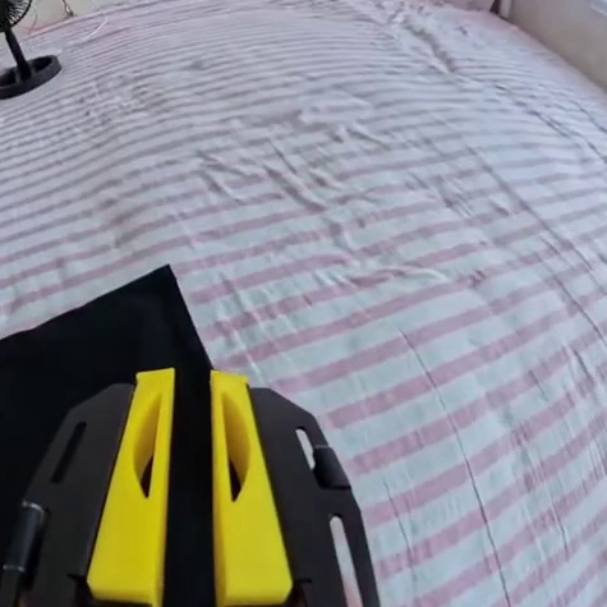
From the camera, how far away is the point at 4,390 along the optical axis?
1.016 feet

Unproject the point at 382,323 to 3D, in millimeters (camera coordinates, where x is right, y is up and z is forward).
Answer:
(95, -22, 434)

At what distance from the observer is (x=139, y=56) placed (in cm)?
93.3

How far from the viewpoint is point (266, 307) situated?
441 mm

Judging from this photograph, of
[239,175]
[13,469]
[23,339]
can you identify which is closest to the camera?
[13,469]

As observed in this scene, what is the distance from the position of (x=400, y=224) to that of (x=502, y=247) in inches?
6.95

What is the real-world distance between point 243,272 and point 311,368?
164mm

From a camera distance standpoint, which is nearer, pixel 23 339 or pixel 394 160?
pixel 23 339

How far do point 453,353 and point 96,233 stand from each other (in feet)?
1.75

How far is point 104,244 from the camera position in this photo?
0.49 m

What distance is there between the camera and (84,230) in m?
0.51

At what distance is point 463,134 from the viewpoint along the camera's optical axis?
76.6 centimetres

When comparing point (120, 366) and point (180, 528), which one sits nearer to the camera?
point (180, 528)

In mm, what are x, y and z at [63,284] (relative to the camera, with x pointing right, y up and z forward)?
(-337, 41, 439)

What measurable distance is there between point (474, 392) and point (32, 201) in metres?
0.78

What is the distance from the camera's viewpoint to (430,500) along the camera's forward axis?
0.32m

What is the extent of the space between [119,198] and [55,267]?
16.5cm

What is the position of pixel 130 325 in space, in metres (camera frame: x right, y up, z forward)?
(-0.199, -0.021, 0.386)

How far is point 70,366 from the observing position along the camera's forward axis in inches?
13.50

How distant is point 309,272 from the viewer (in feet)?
1.58

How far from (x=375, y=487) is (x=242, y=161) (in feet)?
1.78

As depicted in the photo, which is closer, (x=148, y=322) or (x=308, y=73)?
(x=148, y=322)

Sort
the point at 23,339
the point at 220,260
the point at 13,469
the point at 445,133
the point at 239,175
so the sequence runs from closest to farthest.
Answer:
1. the point at 13,469
2. the point at 23,339
3. the point at 220,260
4. the point at 239,175
5. the point at 445,133
